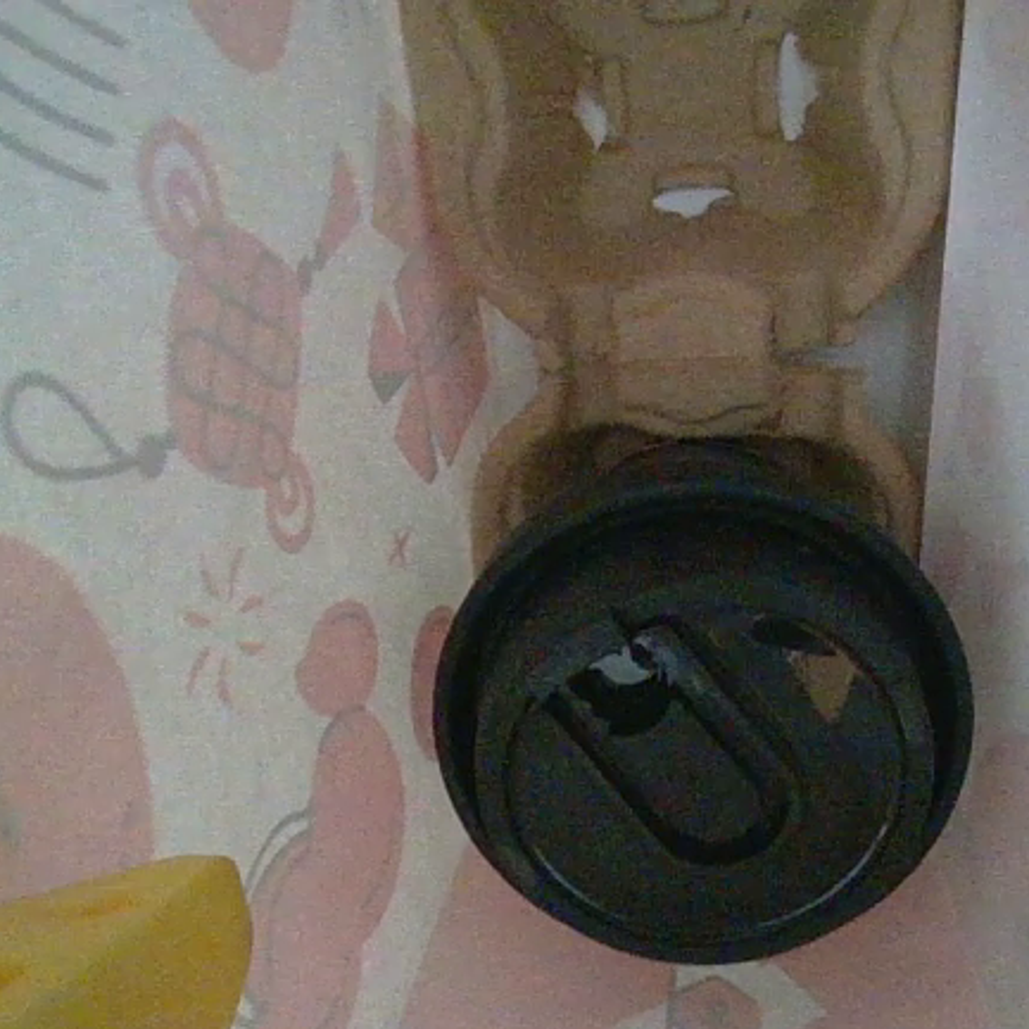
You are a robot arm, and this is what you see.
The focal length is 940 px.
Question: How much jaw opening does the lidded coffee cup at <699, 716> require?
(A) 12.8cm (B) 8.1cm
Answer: (B)

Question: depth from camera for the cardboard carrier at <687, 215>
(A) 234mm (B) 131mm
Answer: (A)

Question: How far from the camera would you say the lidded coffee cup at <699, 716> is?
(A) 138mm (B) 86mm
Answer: (A)

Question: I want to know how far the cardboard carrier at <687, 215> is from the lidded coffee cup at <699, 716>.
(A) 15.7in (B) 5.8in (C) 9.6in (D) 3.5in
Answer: (B)

